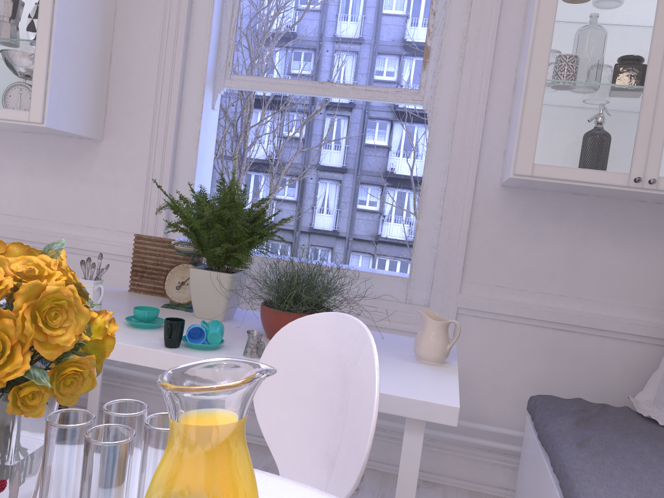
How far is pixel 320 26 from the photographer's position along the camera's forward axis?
2.59m

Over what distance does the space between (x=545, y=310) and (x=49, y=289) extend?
2071 mm

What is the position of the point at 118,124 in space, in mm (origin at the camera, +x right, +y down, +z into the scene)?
(-986, -576, 2654)

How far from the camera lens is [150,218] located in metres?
2.63

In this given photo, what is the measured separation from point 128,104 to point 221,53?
1.61 ft

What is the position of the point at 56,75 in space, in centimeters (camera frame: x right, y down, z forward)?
(-111, -70, 231)

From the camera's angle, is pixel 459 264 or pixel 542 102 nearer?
pixel 542 102

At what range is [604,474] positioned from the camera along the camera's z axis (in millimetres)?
1441

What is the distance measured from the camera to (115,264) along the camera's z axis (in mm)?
2686

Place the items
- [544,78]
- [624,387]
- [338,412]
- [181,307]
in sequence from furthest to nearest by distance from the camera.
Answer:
[624,387] → [181,307] → [544,78] → [338,412]

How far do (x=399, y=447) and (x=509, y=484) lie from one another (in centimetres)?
46

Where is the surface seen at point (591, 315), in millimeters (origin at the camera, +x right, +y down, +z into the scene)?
(1017, 260, 2251)

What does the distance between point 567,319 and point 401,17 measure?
1.45 metres

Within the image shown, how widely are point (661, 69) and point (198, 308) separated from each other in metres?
1.71

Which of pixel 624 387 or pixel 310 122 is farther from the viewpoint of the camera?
pixel 310 122

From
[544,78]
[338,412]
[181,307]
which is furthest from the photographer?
[181,307]

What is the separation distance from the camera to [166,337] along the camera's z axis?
1.57m

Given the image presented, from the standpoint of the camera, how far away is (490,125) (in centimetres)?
232

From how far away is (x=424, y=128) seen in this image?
18.5 feet

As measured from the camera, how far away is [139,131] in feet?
8.63

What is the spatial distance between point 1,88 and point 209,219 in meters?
1.14

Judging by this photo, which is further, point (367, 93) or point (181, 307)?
point (367, 93)

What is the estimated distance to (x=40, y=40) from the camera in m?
2.27
